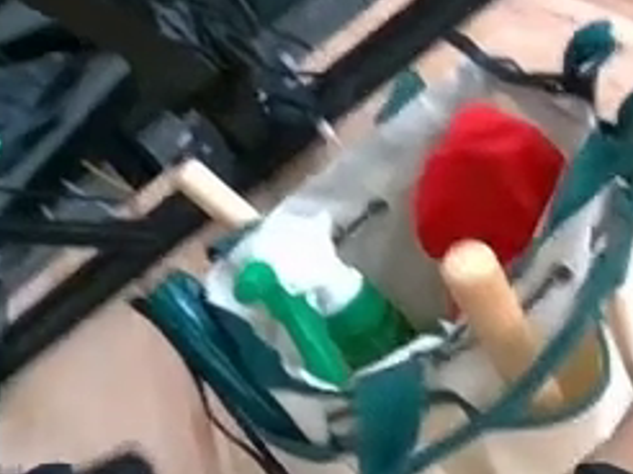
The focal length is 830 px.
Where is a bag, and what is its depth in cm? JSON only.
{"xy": [431, 444], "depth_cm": 28.5}
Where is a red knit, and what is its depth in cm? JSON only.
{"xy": [492, 168], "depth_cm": 30.6}
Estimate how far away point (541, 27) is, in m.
0.65
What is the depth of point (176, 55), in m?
0.67
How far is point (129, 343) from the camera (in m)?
0.74
